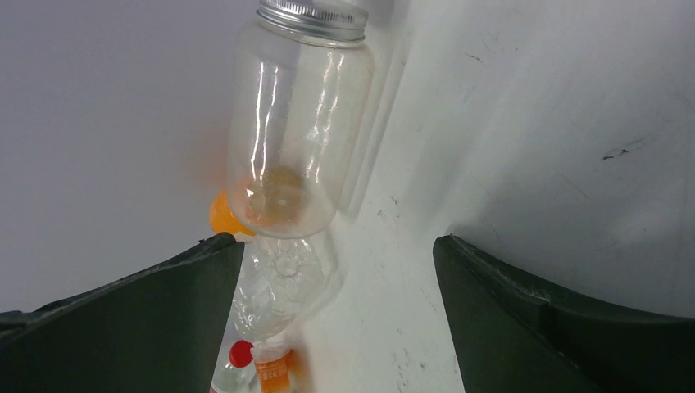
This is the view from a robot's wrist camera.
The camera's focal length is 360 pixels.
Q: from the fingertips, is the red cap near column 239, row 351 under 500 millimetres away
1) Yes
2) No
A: 1
